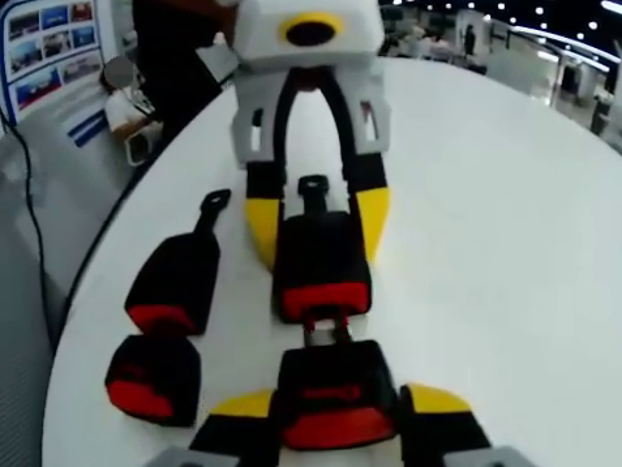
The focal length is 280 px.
Find the depth of the point at column 530, row 131. [mm]
The depth is 397 millimeters.
how far the point at column 530, row 131 from the point at column 141, row 93
[mm]
Estimated: 1296 millimeters.
How far does the point at column 177, row 140 lie from the point of view of this shot, in mm?
Looks like 436 millimeters.
Tell which is farther away: the point at column 99, row 226 or the point at column 141, row 93.
The point at column 141, row 93 is deeper.
The point at column 244, row 60 is it farther from camera than the point at column 213, row 167?
Nope.
